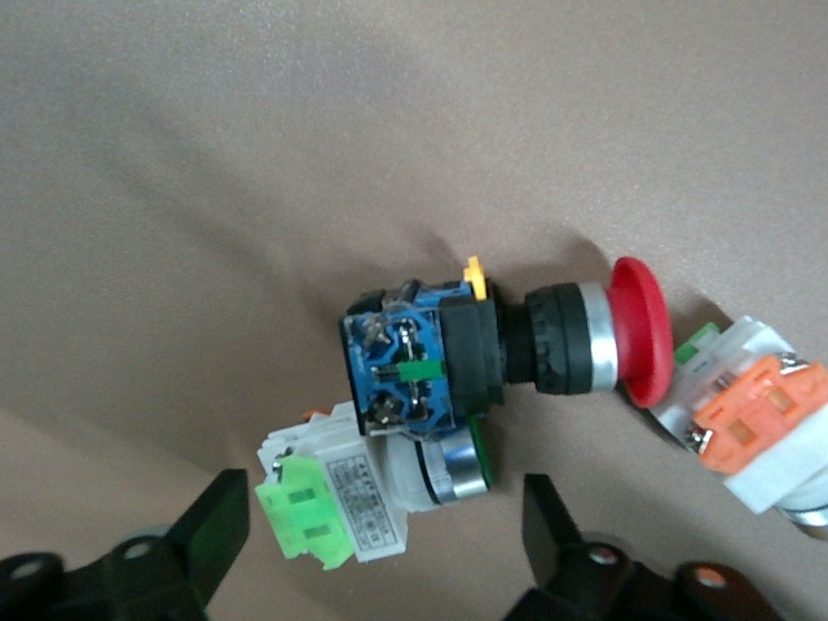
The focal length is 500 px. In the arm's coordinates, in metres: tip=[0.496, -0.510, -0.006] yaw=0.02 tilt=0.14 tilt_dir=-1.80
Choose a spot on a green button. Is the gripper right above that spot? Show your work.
Green button: at (375, 487)
Going straight down, the gripper lands at: (386, 505)
Offset right in the image ≈ 0.001 m
Offset up in the image ≈ 0.025 m
Image right, in the arm's axes = (cos(yaw), sin(yaw)) = (cos(0.02), sin(0.02)) = (1.000, 0.020)
Image up, in the arm's axes = (-sin(yaw), cos(yaw)) = (-0.020, 1.000)
Move = offset right × image right + offset up × image up = 0.001 × (1.000, 0.020) + 0.025 × (-0.020, 1.000) = (0.001, 0.025) m
Target = tip + move = (0.496, -0.510) + (0.001, 0.025) = (0.497, -0.485) m
Distance to move = √(0.001² + 0.025²) = 0.025 m
Lined up (within 0.02 m)? 0.025 ≥ 0.02, so no
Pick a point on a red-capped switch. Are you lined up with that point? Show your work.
Red-capped switch: at (516, 351)
Going straight down, the gripper lands at: (386, 505)
Offset right in the image ≈ 0.037 m
Offset up in the image ≈ 0.060 m
Image right, in the arm's axes = (cos(yaw), sin(yaw)) = (cos(0.02), sin(0.02)) = (1.000, 0.020)
Image up, in the arm's axes = (-sin(yaw), cos(yaw)) = (-0.020, 1.000)
Move = offset right × image right + offset up × image up = 0.037 × (1.000, 0.020) + 0.060 × (-0.020, 1.000) = (0.036, 0.061) m
Target = tip + move = (0.496, -0.510) + (0.036, 0.061) = (0.532, -0.449) m
Distance to move = √(0.036² + 0.061²) = 0.071 m
Lined up (within 0.02 m)? 0.071 ≥ 0.02, so no
